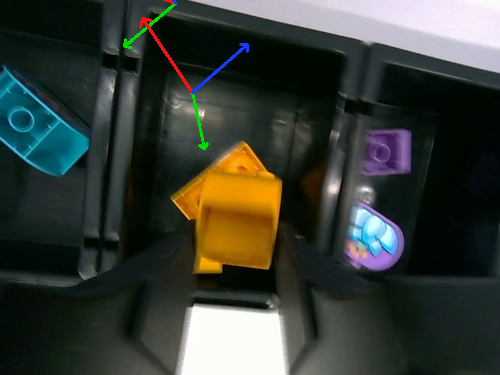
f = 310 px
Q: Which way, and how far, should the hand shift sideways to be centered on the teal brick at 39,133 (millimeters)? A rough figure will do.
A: Looks like 114 mm to the left.
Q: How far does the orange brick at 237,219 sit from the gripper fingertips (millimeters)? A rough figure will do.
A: It's 23 mm.
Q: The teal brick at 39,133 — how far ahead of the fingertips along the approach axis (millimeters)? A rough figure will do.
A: Close to 53 mm.
